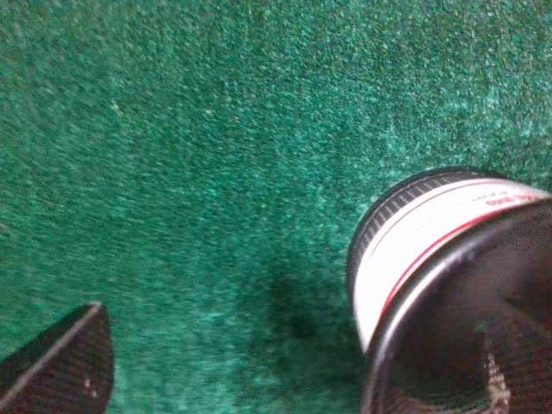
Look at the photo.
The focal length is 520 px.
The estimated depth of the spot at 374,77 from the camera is 19.2 centimeters.
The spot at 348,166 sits 19.8 centimeters from the camera.
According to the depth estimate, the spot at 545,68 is 18.8 centimeters from the camera.
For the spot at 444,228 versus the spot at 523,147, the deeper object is the spot at 523,147.
